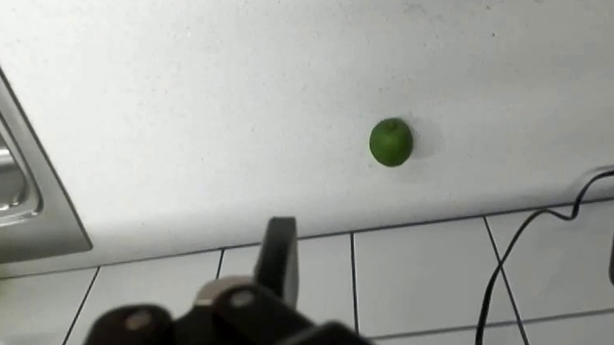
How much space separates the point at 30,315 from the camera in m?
0.89

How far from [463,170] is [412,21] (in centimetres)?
23.8

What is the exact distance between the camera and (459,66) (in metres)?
0.74

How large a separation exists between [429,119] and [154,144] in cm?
37.6

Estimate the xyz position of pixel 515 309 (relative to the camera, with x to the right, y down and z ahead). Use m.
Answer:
(0.263, 0.173, 0.727)

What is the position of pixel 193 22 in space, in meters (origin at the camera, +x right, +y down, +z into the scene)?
(-0.136, -0.182, 0.719)

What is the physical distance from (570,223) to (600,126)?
146 millimetres

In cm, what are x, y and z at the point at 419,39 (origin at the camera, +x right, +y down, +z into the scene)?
(14.0, -16.5, 72.0)

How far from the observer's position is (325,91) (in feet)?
2.51

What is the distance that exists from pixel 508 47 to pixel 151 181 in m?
0.52

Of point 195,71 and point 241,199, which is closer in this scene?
point 195,71

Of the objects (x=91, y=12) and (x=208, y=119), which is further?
(x=208, y=119)

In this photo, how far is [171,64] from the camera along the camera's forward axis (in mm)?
753

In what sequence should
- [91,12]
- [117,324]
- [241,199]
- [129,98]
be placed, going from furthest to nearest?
[241,199]
[129,98]
[91,12]
[117,324]

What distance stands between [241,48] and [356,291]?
0.36 metres

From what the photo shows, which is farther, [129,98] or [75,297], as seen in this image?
[75,297]

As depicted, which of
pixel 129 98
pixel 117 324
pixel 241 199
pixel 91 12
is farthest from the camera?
pixel 241 199

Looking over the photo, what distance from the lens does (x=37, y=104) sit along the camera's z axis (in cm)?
79.1

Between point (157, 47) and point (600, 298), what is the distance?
0.63 meters

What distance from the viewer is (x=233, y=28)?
2.367ft

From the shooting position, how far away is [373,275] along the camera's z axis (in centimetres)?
82.1

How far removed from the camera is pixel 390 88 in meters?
0.76

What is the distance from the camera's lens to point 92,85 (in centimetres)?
77.3
